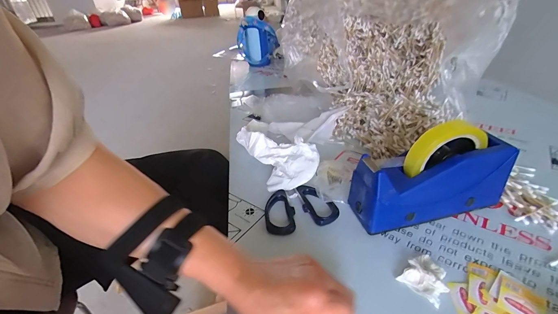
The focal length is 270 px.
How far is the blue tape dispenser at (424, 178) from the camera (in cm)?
37.0
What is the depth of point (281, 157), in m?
0.487
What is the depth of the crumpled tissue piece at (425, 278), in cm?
31.2
